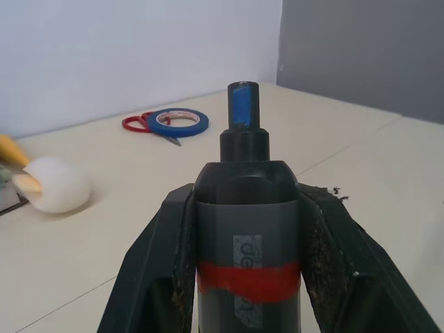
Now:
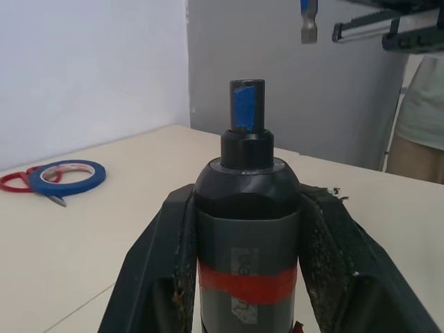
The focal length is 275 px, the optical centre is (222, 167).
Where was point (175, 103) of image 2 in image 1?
[264, 59]
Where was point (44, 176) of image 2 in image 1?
[159, 119]
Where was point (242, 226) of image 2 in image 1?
moved
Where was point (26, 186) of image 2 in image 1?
[144, 127]
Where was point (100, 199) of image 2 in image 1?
[207, 142]
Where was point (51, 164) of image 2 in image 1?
[162, 111]
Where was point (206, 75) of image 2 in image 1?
[299, 31]
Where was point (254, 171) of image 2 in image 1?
moved
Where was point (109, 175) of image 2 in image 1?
[211, 124]
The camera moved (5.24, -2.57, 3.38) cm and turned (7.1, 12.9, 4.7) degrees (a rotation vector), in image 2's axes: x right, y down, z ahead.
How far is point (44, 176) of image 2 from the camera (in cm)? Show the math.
Match in image 1: (159, 119)
Lens distortion: small
Corrected for the turn = (159, 119) rotated by (-7.1, -12.9, -4.7) degrees = (88, 159)
Disparity in x = 88 - 44 = 44 px
Pixels from centre = 88 - 222 = -134 px
Depth = (focal length * move right - pixels from centre * move ahead) / disparity = (275 * 5.24 - (-134) * 3.38) / 44 = (1441 - (-452.92)) / 44 = 1893.92 / 44 = 43.0 cm
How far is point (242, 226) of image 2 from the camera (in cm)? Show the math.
Match in image 1: it moved, so can't triangulate
Depth by eye ≈ 7.5 cm
